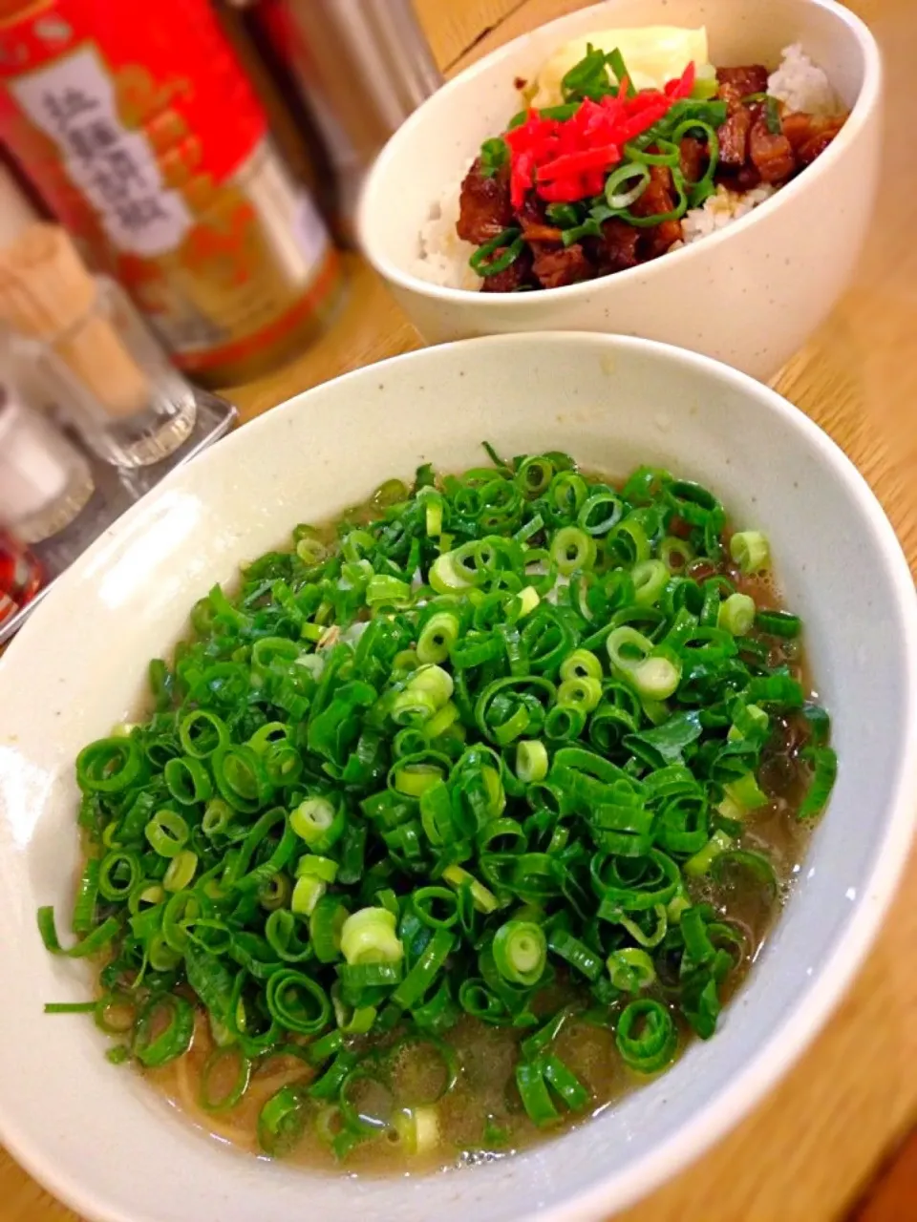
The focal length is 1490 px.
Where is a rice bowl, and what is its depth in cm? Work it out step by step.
Position in the image: (697, 222)
Opposite edges: (415, 270), (837, 105)
Apparent size = sqrt((837 - 415)^2 + (270 - 105)^2) = 453 px
Physical size: about 11.1 cm
Distance = focal length * physical size / apparent size = 1490 * 11.1 / 453 = 36.5 cm
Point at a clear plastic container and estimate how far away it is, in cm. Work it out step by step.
Position in the image: (115, 382)
Opposite edges: (74, 323), (166, 457)
Apparent size = sqrt((166 - 74)^2 + (457 - 323)^2) = 163 px
Physical size: about 4.7 cm
Distance = focal length * physical size / apparent size = 1490 * 4.7 / 163 = 43.0 cm
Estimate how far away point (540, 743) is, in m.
0.288
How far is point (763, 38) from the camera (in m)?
0.377
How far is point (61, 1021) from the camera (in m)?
0.301
